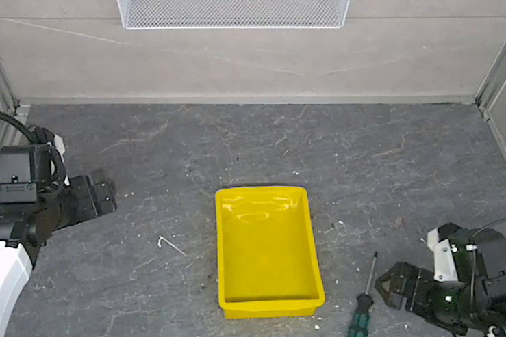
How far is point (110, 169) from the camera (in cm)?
110.1
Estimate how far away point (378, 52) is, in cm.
115.5
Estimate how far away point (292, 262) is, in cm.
95.0
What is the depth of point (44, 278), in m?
0.937
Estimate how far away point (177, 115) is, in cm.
120.3
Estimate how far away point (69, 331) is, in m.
0.874
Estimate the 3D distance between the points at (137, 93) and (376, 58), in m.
0.589
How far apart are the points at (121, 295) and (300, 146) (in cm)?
51.3
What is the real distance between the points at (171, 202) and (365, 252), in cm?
40.4
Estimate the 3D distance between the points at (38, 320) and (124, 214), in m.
0.252
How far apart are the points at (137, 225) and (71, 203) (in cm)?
32.5
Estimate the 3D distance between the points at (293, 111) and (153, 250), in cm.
48.9
